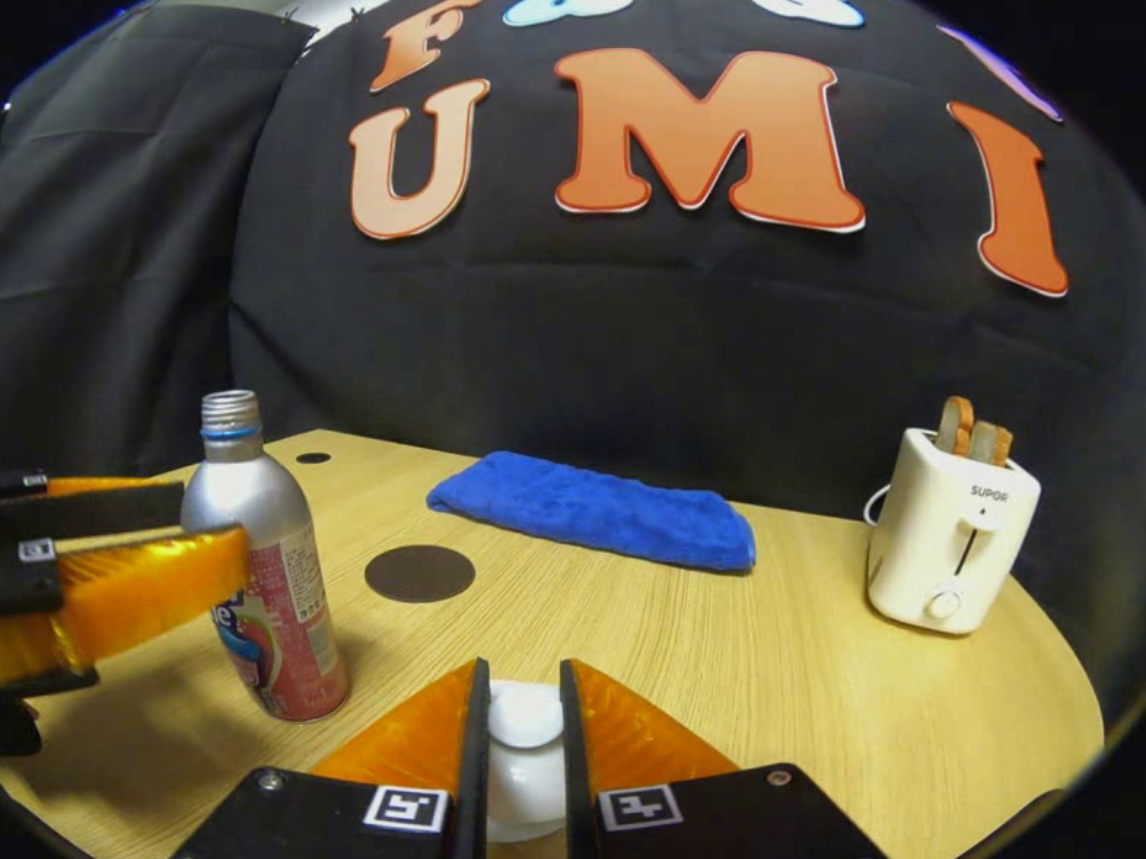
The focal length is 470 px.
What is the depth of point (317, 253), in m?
0.69
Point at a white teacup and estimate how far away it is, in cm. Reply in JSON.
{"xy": [524, 795], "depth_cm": 8.7}
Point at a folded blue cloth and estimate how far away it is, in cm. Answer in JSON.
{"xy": [595, 511], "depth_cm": 47.1}
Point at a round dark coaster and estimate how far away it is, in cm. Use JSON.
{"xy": [417, 572], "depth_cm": 37.1}
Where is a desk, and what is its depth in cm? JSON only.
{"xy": [779, 670], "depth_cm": 25.0}
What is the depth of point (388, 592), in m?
0.34
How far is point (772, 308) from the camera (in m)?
0.42
